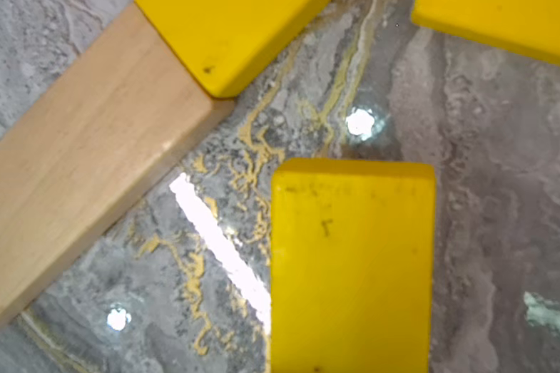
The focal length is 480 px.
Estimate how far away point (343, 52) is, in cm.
11.6
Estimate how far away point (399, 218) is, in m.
0.085
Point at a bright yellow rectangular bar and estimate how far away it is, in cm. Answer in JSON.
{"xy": [349, 210], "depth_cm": 8.6}
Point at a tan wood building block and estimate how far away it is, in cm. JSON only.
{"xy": [125, 110], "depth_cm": 10.9}
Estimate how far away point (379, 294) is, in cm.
8.6
